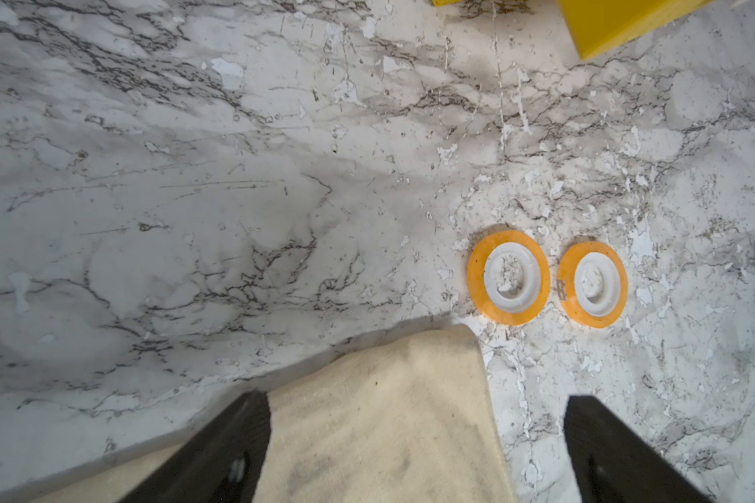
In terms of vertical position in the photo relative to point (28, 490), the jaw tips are further up.
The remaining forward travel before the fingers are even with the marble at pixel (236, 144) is 10.8cm.
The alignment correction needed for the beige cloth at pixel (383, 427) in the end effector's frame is 1.7cm to the left and 7.8cm down.
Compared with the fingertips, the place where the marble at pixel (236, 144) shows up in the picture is higher.
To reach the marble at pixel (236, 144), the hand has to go left.
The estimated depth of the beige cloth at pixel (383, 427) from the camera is 17.2cm.
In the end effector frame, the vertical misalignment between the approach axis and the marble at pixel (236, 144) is 4.3cm up.
